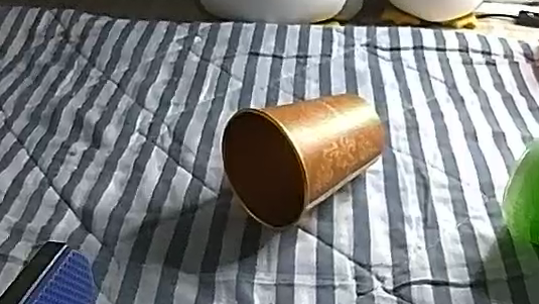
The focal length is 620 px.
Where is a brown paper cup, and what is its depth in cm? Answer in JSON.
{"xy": [302, 149], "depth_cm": 34.0}
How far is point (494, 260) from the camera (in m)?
0.347
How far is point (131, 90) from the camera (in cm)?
50.1
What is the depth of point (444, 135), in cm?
46.2
